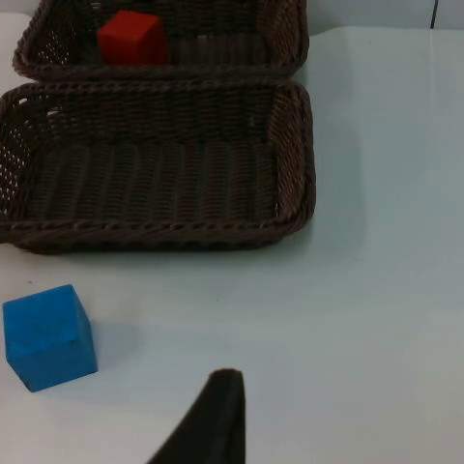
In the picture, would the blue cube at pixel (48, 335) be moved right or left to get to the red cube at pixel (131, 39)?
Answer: right
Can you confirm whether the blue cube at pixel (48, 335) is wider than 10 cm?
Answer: No.
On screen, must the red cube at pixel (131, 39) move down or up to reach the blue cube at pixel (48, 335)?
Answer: down
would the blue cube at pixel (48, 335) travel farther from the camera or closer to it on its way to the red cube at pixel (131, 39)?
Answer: farther
